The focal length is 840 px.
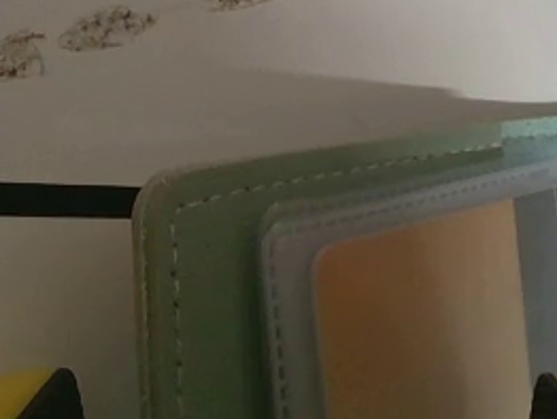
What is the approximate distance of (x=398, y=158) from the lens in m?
0.115

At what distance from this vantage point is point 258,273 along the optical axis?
9.9 cm

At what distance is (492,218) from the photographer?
0.117 meters

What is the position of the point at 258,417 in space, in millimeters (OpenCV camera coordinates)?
(-2, 24, 101)

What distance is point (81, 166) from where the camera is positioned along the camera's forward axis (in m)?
0.103

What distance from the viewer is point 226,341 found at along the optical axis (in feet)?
0.328

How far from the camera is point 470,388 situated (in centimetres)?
11.4

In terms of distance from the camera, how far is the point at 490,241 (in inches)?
4.57

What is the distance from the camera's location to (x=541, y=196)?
0.400ft

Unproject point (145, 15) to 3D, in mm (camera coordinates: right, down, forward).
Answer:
(-17, -24, 103)

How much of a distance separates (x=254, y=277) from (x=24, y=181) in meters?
0.029

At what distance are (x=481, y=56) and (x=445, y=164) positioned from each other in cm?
1.9

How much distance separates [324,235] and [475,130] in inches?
1.36

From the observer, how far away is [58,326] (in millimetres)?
104

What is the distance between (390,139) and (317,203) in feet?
0.066

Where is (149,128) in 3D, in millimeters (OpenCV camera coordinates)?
(-16, -10, 105)

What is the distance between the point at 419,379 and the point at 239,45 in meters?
0.048

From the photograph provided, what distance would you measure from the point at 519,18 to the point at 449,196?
1.28 inches
